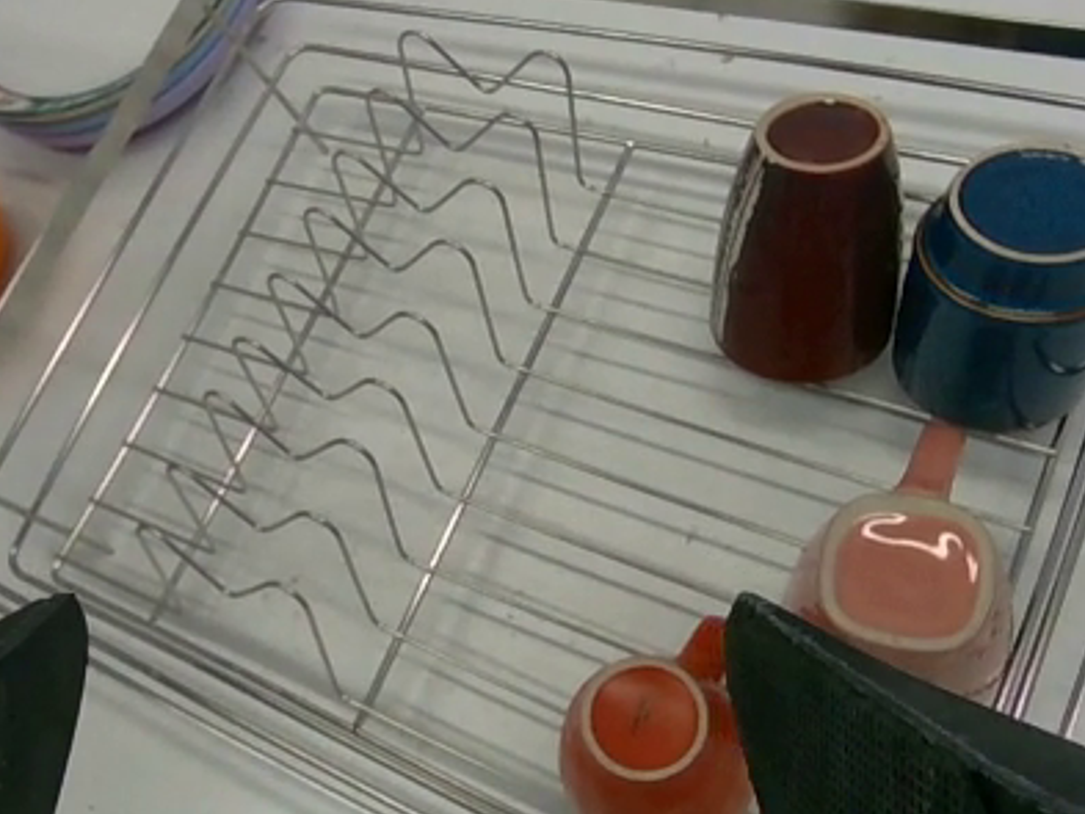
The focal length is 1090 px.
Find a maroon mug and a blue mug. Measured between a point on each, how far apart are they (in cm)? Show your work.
Maroon mug: at (810, 230), depth ≈ 34.9 cm
Blue mug: at (1025, 274), depth ≈ 31.3 cm
Gap across the image ≈ 5.4 cm
Depth gap = 34.9 - 31.3 = 3.6 cm
Distance = √(gap across the image² + depth gap²) = √(5.4² + 3.6²) = 6.5 cm
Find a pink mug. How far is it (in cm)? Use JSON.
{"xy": [901, 575], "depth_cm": 28.7}
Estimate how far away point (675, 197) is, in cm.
48.4
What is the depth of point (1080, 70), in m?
0.442
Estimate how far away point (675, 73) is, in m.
0.509
